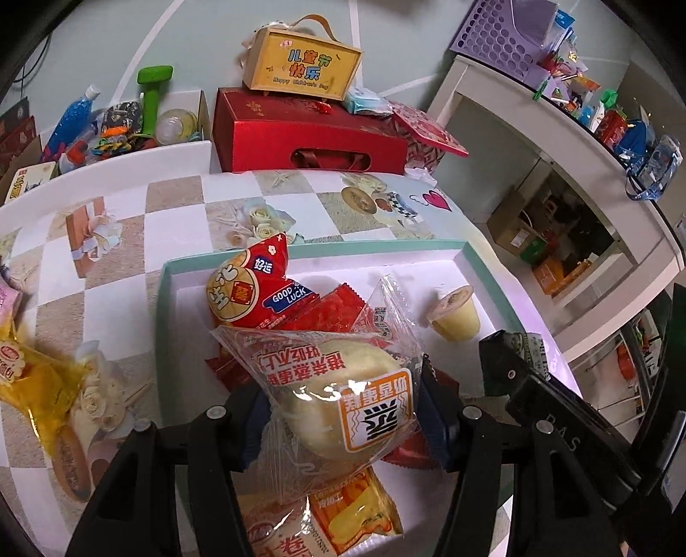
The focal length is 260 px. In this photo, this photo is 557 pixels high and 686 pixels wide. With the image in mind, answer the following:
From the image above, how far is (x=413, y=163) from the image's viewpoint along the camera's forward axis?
56.4 centimetres

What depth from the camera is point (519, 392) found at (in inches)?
3.88

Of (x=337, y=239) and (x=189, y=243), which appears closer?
(x=189, y=243)

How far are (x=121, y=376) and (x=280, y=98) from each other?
0.495 metres

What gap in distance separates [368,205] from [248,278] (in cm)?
21.2

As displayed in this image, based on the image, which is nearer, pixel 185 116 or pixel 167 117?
pixel 167 117

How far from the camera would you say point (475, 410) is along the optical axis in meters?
0.075

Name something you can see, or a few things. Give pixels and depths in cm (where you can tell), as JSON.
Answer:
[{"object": "red gift box", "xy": [309, 133], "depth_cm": 34.1}, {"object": "orange snack pack", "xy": [356, 510], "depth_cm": 9.6}, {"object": "clear-wrapped bun pack", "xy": [343, 399]}, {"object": "teal-rimmed white box", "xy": [300, 257], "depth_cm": 19.9}, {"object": "yellow jelly cup", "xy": [455, 313], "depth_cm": 19.5}, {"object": "red peanut bag", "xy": [253, 291], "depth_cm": 13.1}]

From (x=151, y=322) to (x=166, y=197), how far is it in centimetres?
13.3

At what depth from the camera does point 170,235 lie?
0.623ft

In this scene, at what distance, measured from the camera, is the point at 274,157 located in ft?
1.100

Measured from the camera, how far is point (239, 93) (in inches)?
14.18

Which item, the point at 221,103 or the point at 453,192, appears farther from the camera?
the point at 453,192

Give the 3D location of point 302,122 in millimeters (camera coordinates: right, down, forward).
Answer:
(-59, -257, 329)

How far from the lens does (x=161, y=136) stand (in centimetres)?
24.3

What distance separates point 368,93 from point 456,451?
609 millimetres

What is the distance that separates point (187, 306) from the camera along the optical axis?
0.540 feet

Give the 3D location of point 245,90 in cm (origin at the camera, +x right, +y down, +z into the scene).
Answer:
(-19.2, -40.8, 38.1)
